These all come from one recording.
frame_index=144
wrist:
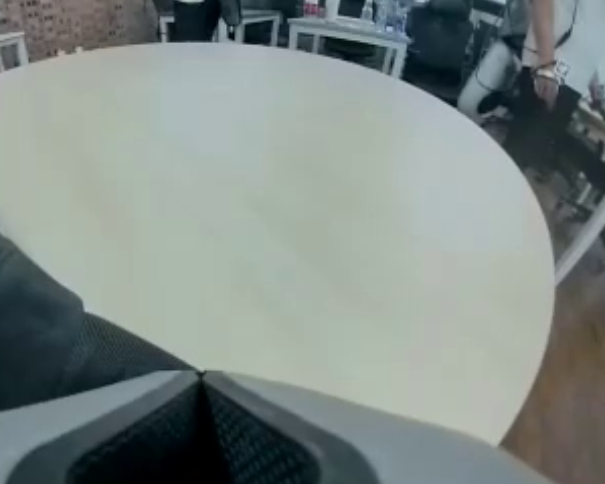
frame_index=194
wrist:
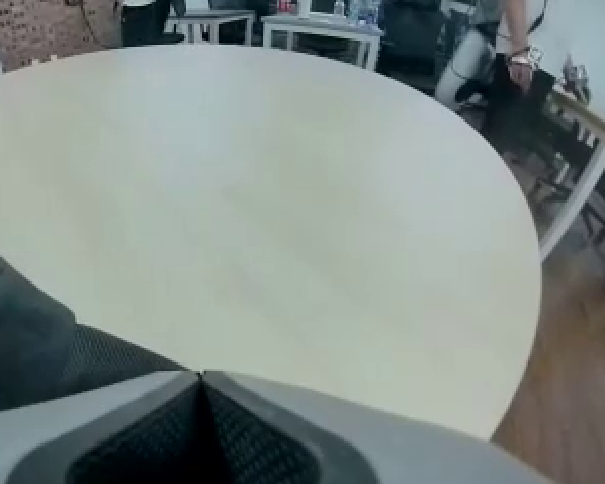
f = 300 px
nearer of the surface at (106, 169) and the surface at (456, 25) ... surface at (106, 169)
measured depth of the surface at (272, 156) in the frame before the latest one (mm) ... 271
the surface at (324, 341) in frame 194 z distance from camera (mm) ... 144
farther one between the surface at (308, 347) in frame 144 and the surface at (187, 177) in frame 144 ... surface at (187, 177) in frame 144
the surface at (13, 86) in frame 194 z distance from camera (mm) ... 374
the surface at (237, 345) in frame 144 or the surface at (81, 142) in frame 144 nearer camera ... surface at (237, 345) in frame 144
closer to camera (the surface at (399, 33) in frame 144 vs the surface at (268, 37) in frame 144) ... surface at (399, 33) in frame 144
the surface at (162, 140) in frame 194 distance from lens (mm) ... 268
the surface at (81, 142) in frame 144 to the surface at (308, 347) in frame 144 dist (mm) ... 290
